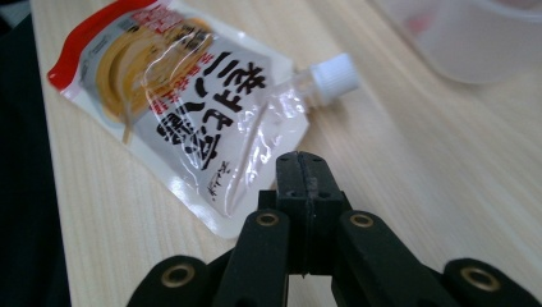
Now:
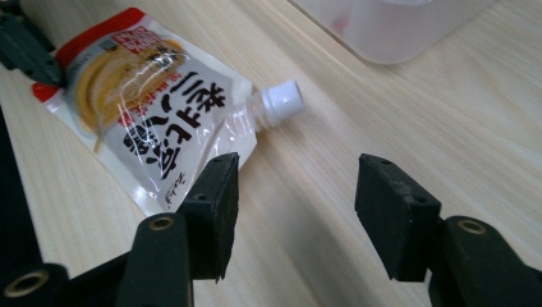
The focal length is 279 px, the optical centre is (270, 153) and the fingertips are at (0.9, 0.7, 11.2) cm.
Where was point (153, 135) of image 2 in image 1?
[189, 123]
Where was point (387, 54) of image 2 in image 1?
[468, 72]
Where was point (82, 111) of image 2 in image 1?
[106, 99]
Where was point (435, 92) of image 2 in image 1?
[521, 127]
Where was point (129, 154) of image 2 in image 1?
[164, 143]
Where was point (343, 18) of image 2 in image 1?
[421, 17]
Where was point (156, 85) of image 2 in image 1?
[186, 68]
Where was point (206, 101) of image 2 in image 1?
[245, 83]
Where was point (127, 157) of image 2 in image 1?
[161, 148]
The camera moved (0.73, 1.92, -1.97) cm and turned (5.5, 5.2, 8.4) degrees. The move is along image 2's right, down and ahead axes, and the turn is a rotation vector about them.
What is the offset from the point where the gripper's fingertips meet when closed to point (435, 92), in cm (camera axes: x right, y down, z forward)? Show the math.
Match in image 1: (521, 127)
Lens distortion: small
Corrected for the turn = (521, 127) rotated by (-5.5, -5.2, -8.4) degrees = (473, 123)
Parallax in x = 473 - 435 = 38 px
Pixels from centre = 473 - 270 = 203 px
Depth = (focal length · move right - pixels from centre · move ahead) / parallax = (279 · 0.73 - 203 · (-1.97)) / 38 = (203.67 - (-399.91)) / 38 = 603.58 / 38 = 15.9 cm
Right of the camera = (x - centre x) · depth / focal length = (435 - 270) · 15.9 / 279 = 9.4 cm
Down from the camera = (y - centre y) · depth / focal length = (92 - 153) · 15.9 / 279 = -3.5 cm
Offset = (right, down, depth) - fingertips = (9.4, -3.5, 15.9) - (0.9, 0.7, 11.2) = (8.5, -4.2, 4.7) cm
Between the fingers? no
